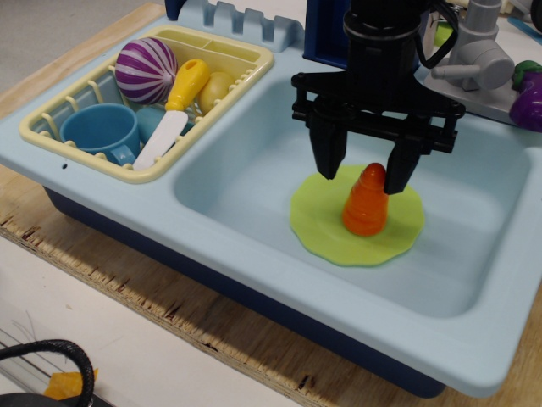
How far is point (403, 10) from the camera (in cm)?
25.3
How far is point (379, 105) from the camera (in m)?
0.29
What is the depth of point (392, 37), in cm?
25.5
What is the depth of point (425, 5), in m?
0.25
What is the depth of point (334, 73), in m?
0.32
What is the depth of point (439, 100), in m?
0.29
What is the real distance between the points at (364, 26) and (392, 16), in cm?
1.7
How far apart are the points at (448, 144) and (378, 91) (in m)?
0.05
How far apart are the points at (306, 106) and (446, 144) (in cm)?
8.8
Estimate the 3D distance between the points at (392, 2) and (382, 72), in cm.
4.0
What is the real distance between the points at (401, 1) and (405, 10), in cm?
0.7
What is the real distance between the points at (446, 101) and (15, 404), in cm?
28.1
